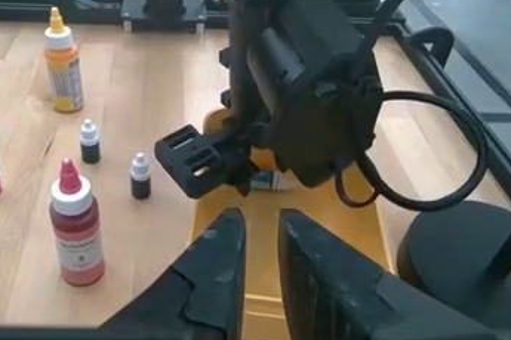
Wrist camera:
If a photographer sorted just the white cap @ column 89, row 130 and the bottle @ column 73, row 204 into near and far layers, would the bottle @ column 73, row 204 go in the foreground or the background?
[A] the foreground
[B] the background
A
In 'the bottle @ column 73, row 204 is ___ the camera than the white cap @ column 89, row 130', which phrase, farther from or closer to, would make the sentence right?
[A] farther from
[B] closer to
B
